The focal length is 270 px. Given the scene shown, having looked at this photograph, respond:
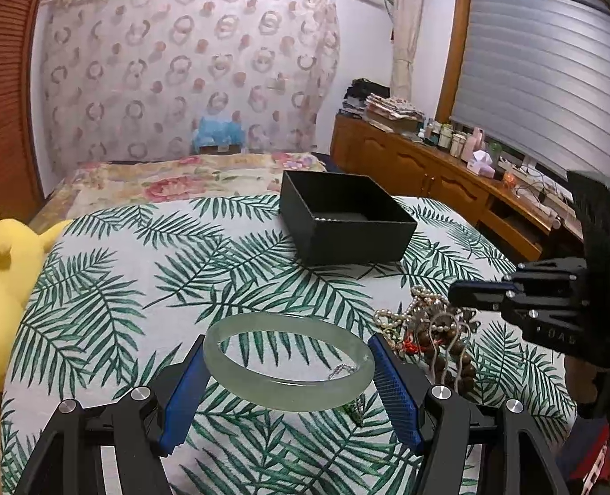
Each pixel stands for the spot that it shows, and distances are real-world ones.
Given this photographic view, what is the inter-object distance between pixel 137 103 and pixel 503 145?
2484 millimetres

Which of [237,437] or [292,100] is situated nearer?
[237,437]

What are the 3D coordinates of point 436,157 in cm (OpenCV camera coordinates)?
(74.1, -51.8, 136.6)

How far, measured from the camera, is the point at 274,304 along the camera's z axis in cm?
23.6

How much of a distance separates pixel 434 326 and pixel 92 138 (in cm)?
224.0

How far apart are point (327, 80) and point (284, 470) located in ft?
7.762

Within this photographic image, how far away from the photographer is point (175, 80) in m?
1.526

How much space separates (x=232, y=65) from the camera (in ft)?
5.386

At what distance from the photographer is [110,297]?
200mm

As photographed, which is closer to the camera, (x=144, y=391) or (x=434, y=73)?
(x=144, y=391)

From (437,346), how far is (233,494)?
19.8 cm

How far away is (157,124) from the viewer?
5.389 ft

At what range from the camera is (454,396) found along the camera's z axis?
0.221ft

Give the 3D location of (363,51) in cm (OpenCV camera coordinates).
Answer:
(51.4, -169.0, 186.7)

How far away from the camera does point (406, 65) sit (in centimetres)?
172.1

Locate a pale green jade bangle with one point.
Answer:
(300, 395)

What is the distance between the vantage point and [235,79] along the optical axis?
171.5 centimetres

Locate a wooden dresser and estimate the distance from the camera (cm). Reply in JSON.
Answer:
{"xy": [447, 179], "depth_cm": 131.8}

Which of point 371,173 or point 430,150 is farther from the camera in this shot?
point 371,173

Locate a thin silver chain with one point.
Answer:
[432, 329]
